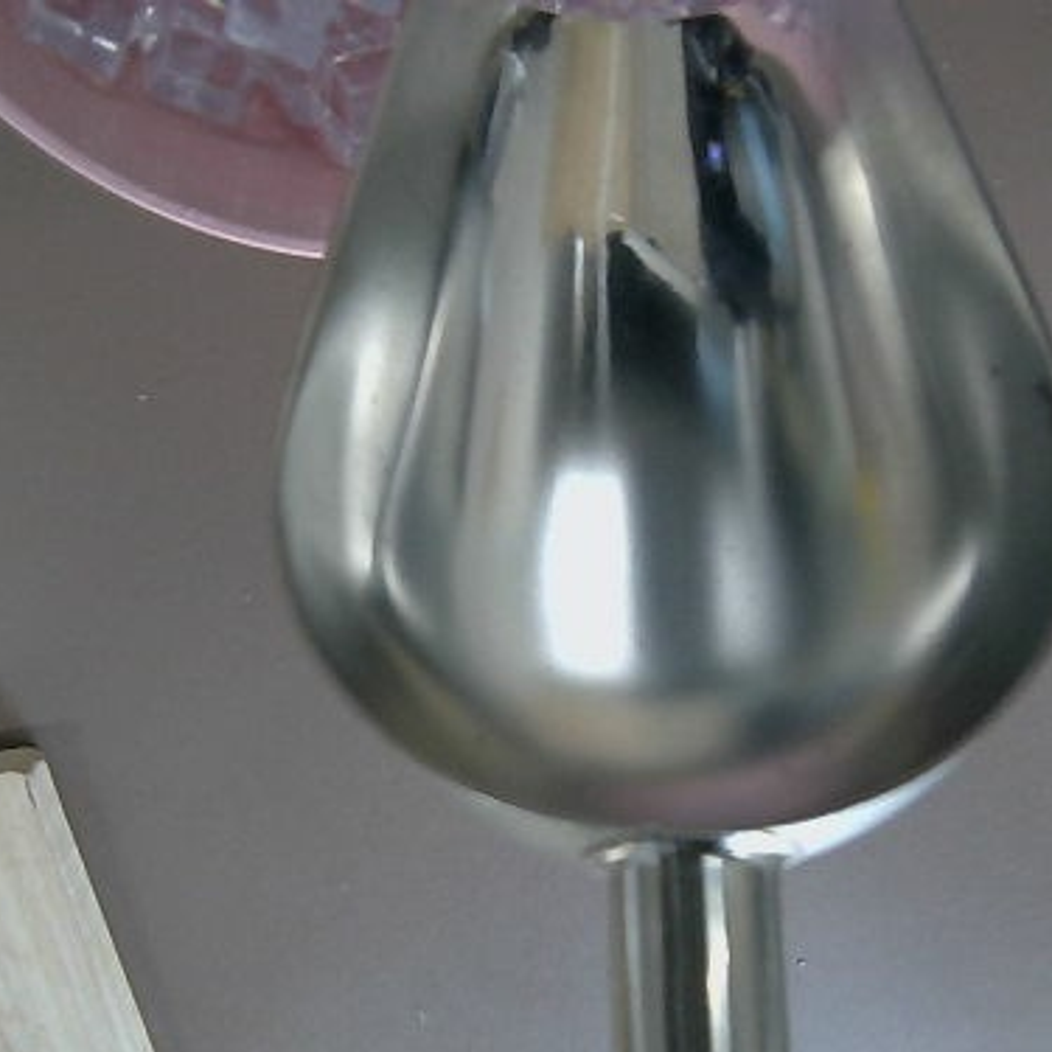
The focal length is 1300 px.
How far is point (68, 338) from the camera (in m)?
0.345
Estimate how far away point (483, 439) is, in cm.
12.6
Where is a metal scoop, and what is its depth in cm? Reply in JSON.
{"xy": [680, 433], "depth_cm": 12.0}
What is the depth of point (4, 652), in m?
0.381
